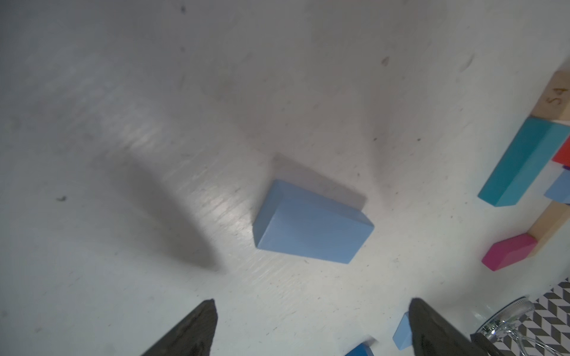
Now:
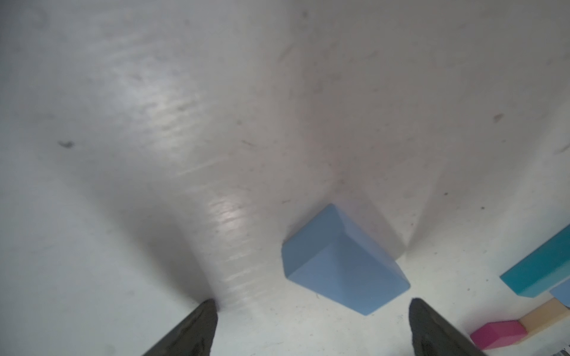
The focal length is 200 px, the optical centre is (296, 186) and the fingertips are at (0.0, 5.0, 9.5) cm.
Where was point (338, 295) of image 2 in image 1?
[309, 249]
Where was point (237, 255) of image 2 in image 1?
[220, 244]
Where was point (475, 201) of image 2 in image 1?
[409, 136]
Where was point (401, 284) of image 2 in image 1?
[365, 227]
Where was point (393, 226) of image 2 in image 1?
[341, 181]
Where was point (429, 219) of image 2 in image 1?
[373, 165]
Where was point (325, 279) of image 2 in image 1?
[289, 240]
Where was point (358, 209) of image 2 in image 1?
[302, 177]
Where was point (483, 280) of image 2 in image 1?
[461, 204]
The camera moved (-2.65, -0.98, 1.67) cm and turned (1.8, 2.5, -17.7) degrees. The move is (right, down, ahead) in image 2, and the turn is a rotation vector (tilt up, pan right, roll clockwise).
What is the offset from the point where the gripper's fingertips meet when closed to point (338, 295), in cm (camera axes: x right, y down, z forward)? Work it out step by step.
In image 1: (309, 249)
Lens distortion: small
With the camera's turn undone = (309, 249) rotated by (-1.8, -2.5, 17.7) degrees = (280, 256)
Shift in x = 280 - 338 = -58 px
Pixels from centre = 280 - 296 = -16 px
Depth = (focal length * move right - pixels from centre * move ahead) / shift = (200 * (-2.65) - (-16) * 1.67) / (-58) = (-530 - (-26.72)) / (-58) = -503.28 / (-58) = 8.7 cm
Right of the camera ≈ 1.8 cm
Down from the camera ≈ 4.4 cm
Offset = (right, down, depth) - fingertips = (1.8, 4.4, 8.7) - (0.0, 5.0, 9.5) = (1.8, -0.6, -0.8) cm
Between the fingers? yes
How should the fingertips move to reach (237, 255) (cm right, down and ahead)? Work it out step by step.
In image 1: (220, 244)
Lens distortion: small
With the camera's turn undone = (220, 244) rotated by (-1.8, -2.5, 17.7) degrees = (194, 224)
Shift in x = 194 - 237 = -43 px
Pixels from centre = 194 - 296 = -102 px
Depth = (focal length * move right - pixels from centre * move ahead) / shift = (200 * (-2.65) - (-102) * 1.67) / (-43) = (-530 - (-170.34)) / (-43) = -359.66 / (-43) = 8.4 cm
Right of the camera ≈ -2.5 cm
Down from the camera ≈ 2.7 cm
Offset = (right, down, depth) - fingertips = (-2.5, 2.7, 8.4) - (0.0, 5.0, 9.5) = (-2.5, -2.3, -1.1) cm
Between the fingers? no
